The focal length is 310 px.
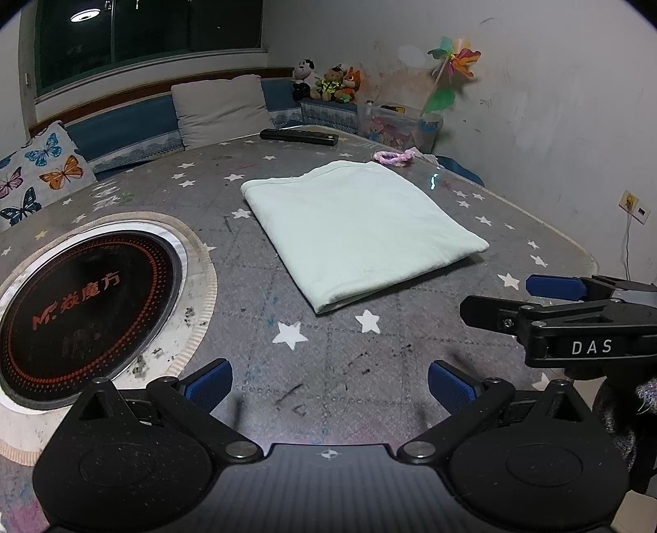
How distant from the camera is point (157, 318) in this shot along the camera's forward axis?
0.716ft

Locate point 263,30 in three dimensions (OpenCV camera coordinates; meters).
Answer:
(-0.664, -2.477, 2.099)

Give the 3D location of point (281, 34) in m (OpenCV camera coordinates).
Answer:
(-0.442, -2.236, 1.972)

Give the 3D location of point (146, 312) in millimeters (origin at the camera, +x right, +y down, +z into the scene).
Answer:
(-155, 21, 222)

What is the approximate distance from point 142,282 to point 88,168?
150.0 centimetres

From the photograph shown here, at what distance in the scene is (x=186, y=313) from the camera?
0.728ft

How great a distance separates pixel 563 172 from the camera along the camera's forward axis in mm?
1071

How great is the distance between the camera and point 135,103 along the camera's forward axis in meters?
1.274

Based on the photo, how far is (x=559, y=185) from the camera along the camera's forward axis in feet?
3.684

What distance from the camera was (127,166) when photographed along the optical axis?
136.2 centimetres

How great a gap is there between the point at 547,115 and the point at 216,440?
1.641 m

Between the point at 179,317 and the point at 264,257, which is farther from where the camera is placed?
the point at 264,257

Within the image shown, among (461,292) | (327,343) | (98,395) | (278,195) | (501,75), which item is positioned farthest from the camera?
(501,75)

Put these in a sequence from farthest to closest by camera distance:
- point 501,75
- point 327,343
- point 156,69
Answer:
point 156,69, point 501,75, point 327,343

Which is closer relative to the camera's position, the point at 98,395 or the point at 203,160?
the point at 98,395

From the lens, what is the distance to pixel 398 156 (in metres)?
0.493

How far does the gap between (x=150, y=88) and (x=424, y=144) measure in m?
1.879

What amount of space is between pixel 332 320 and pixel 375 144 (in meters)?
0.512

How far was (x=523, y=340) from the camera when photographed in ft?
0.409

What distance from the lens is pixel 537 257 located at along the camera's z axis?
0.324 m

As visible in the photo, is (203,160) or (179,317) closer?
(179,317)

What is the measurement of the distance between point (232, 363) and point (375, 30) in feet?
6.991

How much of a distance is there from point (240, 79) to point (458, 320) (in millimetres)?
1998
